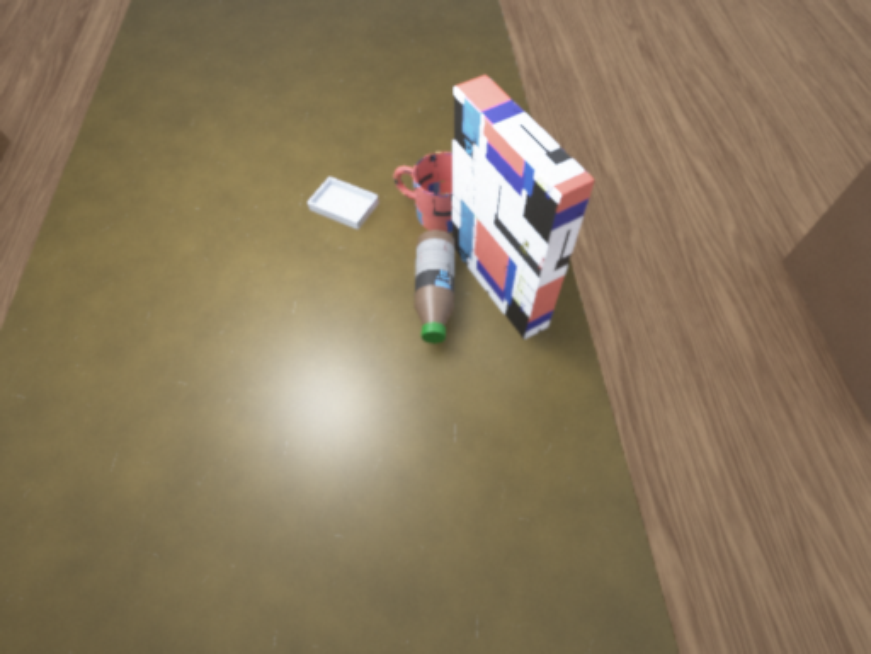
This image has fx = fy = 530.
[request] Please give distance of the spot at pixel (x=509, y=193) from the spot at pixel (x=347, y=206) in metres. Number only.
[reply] 0.33
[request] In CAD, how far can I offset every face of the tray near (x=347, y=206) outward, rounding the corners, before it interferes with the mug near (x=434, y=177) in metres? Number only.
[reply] 0.03
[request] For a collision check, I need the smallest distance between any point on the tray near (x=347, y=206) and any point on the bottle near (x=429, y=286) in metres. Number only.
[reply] 0.10
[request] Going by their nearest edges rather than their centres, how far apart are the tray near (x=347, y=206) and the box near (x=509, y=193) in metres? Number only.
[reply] 0.14
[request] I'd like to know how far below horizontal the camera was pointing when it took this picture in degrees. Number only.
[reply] 59
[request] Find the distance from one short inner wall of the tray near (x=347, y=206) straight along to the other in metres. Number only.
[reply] 0.08
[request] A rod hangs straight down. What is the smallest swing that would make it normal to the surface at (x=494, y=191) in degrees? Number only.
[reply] 90
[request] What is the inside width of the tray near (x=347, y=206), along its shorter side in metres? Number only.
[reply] 0.05
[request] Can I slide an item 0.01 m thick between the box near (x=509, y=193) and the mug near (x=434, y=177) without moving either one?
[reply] yep
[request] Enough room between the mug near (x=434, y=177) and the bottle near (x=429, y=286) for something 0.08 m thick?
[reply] nope
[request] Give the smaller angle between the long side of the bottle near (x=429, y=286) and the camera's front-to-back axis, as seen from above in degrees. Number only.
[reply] 3
